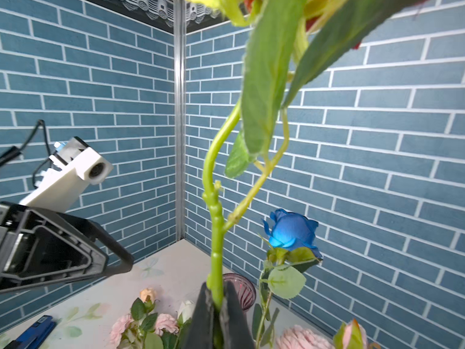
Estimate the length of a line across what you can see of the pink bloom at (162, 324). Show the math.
True size ~ 5.8 cm
Opposite edges: (155, 324), (177, 324)
Apparent size = 177 - 155 = 22 px
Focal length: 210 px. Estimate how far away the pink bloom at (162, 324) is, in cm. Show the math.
Distance from the camera = focal length * true size / apparent size = 210 * 5.8 / 22 = 55.4 cm
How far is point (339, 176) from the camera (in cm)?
52.7
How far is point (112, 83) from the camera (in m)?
0.674
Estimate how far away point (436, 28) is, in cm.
37.6
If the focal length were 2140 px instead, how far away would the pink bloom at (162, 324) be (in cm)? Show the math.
Distance from the camera = focal length * true size / apparent size = 2140 * 5.8 / 22 = 564.2 cm
